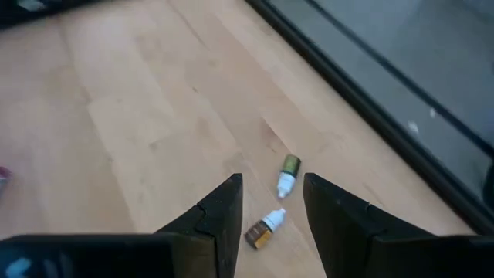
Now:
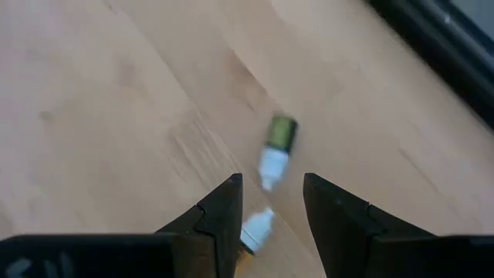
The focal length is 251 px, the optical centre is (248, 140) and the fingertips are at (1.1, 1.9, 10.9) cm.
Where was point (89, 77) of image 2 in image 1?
[178, 127]
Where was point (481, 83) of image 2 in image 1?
[407, 146]
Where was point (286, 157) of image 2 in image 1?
[294, 179]
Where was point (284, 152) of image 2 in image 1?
[292, 176]
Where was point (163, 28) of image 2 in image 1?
[223, 103]
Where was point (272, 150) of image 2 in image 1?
[285, 175]
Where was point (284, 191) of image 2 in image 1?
[292, 199]
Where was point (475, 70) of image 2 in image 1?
[403, 138]
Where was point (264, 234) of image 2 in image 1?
[278, 222]
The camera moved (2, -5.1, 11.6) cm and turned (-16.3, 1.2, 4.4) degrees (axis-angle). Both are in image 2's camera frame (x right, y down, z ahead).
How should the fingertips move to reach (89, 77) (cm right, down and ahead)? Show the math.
In image 1: (178, 127)
Lens distortion: small
Without the rotation = (178, 127) rotated by (16.3, -1.2, -4.4) degrees = (165, 58)
Shift in x = 165 − 89 = 76 px
Pixels from centre = 165 − 248 = -83 px
Depth = (focal length × move right − pixels from centre × move ahead) / shift = (251 × 2 − (-83) × 11.6) / 76 = (502 − (-962.8)) / 76 = 1464.8 / 76 = 19.3 cm
Right of the camera = (x − centre x) × depth / focal length = (89 − 248) × 19.3 / 251 = -12.2 cm
Down from the camera = (y − centre y) × depth / focal length = (77 − 140) × 19.3 / 251 = -4.8 cm
From the fingertips = (right, down, depth) − fingertips = (-12.2, -4.8, 19.3) − (1.1, 1.9, 10.9) = (-13.3, -6.7, 8.4) cm
Between the fingers? no
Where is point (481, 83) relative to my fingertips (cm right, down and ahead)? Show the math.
In image 1: (407, 146)
Lens distortion: small
Without the rotation = (407, 146) rotated by (16.3, -1.2, -4.4) degrees = (403, 61)
Shift in x = 403 − 481 = -78 px
Pixels from centre = 403 − 248 = 155 px
Depth = (focal length × move right − pixels from centre × move ahead) / shift = (251 × 2 − 155 × 11.6) / (-78) = (502 − 1798) / (-78) = -1296 / (-78) = 16.6 cm
Right of the camera ≈ 15.6 cm
Down from the camera ≈ -3.8 cm
From the fingertips = (right, down, depth) − fingertips = (15.6, -3.8, 16.6) − (1.1, 1.9, 10.9) = (14.5, -5.7, 5.7) cm
Between the fingers? no
